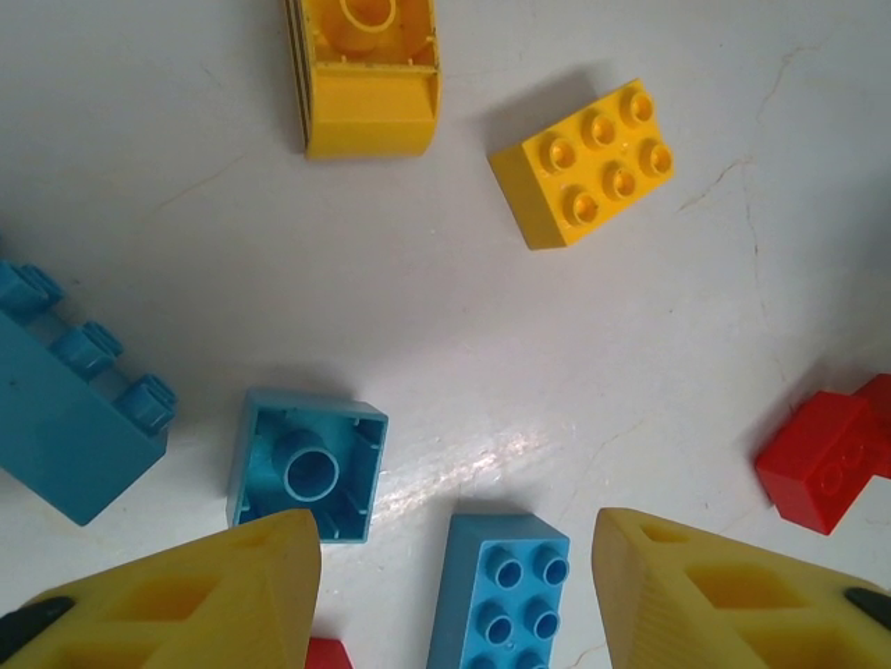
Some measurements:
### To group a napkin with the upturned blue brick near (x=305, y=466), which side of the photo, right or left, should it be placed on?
left

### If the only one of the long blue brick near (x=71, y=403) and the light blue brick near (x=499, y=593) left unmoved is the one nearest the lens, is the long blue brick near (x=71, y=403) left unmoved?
yes

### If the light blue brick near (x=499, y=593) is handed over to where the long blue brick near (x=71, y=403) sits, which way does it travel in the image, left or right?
left

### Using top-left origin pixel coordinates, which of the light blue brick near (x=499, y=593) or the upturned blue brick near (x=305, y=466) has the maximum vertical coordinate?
the light blue brick

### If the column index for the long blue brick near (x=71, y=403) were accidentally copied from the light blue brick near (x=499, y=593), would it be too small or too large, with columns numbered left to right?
too large

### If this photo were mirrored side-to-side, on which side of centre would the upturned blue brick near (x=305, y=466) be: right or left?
right

